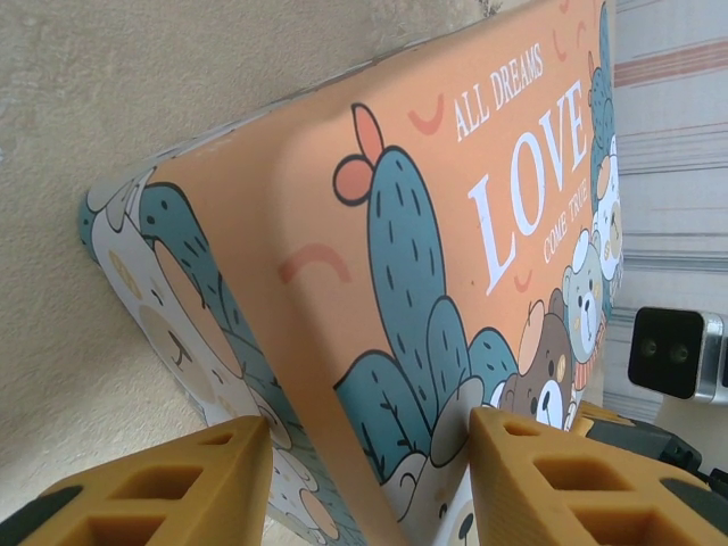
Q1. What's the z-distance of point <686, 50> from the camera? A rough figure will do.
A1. Around 0.49 meters.

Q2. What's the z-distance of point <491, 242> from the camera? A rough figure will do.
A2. Around 0.09 meters.

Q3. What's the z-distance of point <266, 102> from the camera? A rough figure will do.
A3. Around 0.14 meters.

